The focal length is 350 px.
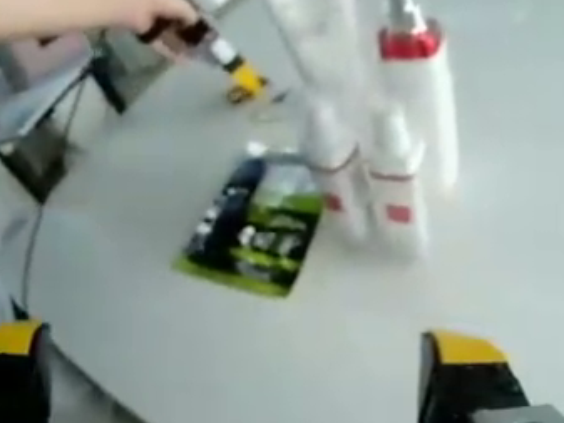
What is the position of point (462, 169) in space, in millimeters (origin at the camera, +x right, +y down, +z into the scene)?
(148, -29, 261)

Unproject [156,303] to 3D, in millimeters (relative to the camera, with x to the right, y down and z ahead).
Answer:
(-105, 82, 287)

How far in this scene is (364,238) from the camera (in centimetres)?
24.5

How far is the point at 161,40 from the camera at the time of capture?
400mm

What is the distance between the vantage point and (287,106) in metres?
0.424

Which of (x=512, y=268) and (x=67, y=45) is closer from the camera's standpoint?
(x=512, y=268)

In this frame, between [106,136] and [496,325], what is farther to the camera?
[106,136]

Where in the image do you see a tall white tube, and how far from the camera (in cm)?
(308, 32), 19.8 cm

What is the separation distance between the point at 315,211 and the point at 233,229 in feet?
0.243

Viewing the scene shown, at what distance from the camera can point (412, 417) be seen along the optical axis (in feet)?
0.539

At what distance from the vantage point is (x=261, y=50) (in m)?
0.594

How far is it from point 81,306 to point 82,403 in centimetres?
10.7

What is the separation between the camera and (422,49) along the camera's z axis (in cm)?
17.4

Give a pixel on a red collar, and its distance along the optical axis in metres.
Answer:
(410, 44), 0.175 metres

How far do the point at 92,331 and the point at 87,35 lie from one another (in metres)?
0.603

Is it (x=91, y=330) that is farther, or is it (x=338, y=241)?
(x=91, y=330)

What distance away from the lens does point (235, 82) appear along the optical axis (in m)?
0.534

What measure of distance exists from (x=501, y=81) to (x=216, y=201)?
326mm

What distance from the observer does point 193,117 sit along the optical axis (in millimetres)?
506
